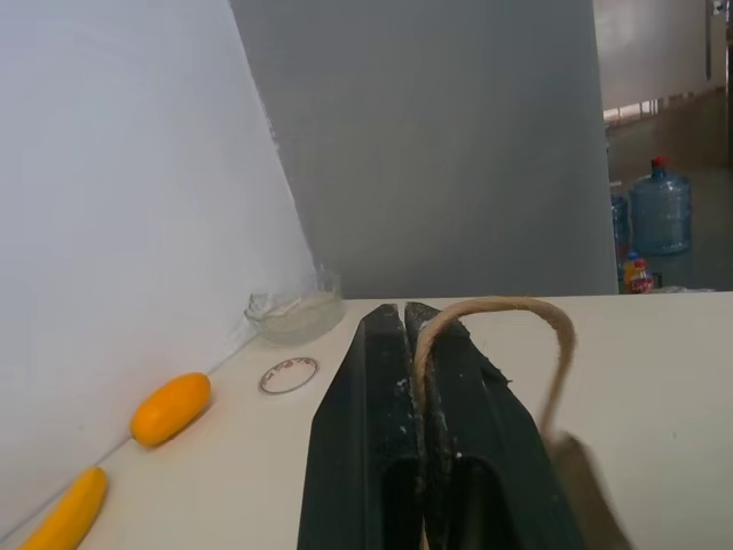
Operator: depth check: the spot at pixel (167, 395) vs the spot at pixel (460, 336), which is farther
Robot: the spot at pixel (167, 395)
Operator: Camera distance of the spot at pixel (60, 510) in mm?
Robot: 453 mm
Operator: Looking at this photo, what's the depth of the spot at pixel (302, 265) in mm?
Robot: 969 mm
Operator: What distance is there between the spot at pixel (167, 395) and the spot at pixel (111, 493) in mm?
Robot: 123 mm
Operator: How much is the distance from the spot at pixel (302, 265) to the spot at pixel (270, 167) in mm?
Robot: 209 mm
